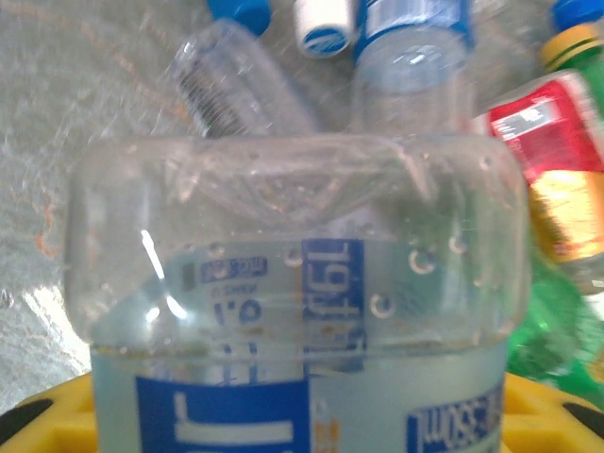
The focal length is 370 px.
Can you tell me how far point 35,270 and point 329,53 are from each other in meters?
0.193

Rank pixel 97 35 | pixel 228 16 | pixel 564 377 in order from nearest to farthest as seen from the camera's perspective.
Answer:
pixel 564 377, pixel 228 16, pixel 97 35

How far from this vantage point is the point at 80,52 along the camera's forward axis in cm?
20.7

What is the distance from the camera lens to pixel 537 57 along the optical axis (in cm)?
26.1

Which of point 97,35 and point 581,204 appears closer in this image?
point 581,204

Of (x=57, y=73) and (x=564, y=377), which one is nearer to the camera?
(x=564, y=377)

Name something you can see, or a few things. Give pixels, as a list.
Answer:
- blue label (302, 311)

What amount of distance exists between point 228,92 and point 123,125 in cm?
7.6

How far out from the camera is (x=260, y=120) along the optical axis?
6.59 inches

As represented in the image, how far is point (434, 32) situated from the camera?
176 millimetres

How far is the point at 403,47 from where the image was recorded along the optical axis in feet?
0.586

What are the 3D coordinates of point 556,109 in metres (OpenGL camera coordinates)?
(0.122, 0.056, -0.179)

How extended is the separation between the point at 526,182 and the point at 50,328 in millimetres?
250

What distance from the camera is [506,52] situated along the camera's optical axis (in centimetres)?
25.7

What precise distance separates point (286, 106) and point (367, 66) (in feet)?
0.168

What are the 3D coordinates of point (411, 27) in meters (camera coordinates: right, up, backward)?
(0.051, 0.094, -0.177)

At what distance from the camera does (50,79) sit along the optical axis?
20.2 cm

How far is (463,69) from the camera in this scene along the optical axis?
7.23 inches
